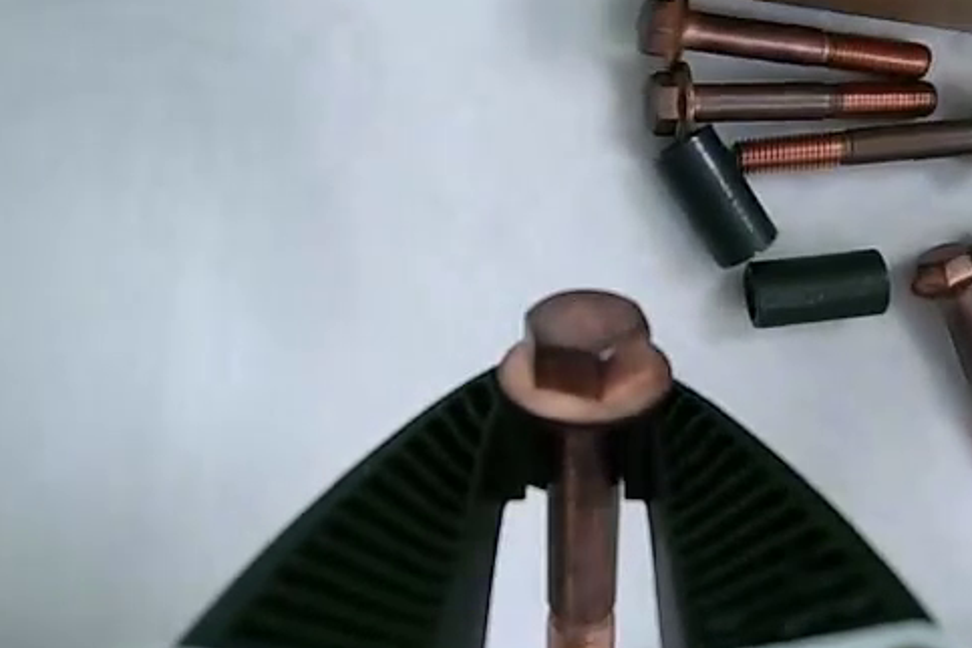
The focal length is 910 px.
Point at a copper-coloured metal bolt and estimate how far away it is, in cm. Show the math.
Location: (671, 29)
Opposite edges: (640, 23), (915, 42)
Size in the image = sqrt((915 - 640)^2 + (42 - 23)^2) = 276 px
Actual size ≈ 7.2 cm
Depth = focal length * actual size / size in the image = 910 * 7.2 / 276 = 23.7 cm
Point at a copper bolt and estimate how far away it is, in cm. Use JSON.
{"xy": [952, 276], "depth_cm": 23.2}
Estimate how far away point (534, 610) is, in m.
0.247
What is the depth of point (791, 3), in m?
0.233
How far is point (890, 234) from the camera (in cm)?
24.6
